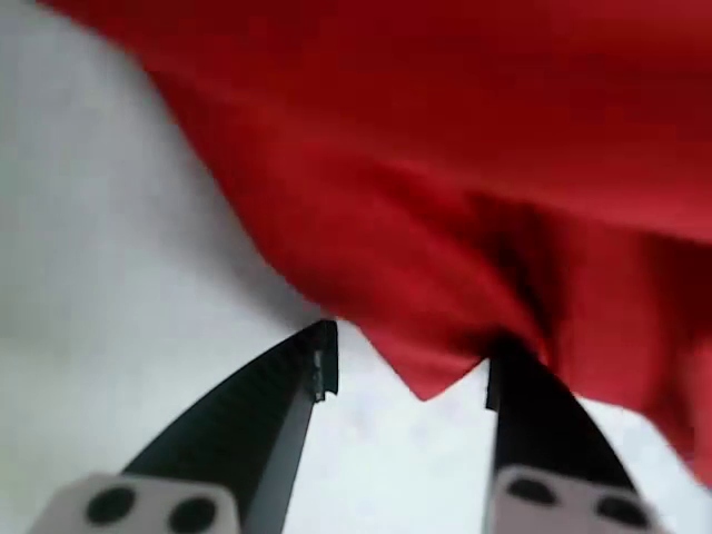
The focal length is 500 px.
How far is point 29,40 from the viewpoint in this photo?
0.088 m

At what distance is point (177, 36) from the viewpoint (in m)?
0.091

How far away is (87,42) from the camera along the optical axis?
89 mm

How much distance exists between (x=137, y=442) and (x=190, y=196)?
7.3cm

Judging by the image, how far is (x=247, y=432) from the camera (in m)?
0.091

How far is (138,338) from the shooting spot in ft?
0.392

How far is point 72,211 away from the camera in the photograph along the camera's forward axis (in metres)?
0.102

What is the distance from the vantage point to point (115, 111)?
0.094 metres

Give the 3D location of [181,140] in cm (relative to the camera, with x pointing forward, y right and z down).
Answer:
(9.8, -3.6, -2.5)

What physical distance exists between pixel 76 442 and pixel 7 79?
0.091 metres

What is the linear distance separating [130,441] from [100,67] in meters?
0.094

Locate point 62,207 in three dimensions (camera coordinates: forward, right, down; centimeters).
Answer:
(10.2, -6.2, -1.2)

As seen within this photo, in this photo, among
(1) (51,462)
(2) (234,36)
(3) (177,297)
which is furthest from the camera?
(1) (51,462)

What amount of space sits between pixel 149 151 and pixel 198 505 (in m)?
0.065

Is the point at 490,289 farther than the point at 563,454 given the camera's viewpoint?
Yes

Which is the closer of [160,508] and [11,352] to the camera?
[160,508]

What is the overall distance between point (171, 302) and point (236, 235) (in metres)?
0.023

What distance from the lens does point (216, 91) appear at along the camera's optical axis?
97mm

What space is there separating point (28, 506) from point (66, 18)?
136 millimetres

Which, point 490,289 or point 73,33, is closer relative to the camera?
point 73,33

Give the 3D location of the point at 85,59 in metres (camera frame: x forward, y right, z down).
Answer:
(0.090, -0.050, -0.037)

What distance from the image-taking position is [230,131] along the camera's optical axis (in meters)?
0.102

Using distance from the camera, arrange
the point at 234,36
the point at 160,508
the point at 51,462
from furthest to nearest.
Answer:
the point at 51,462, the point at 234,36, the point at 160,508
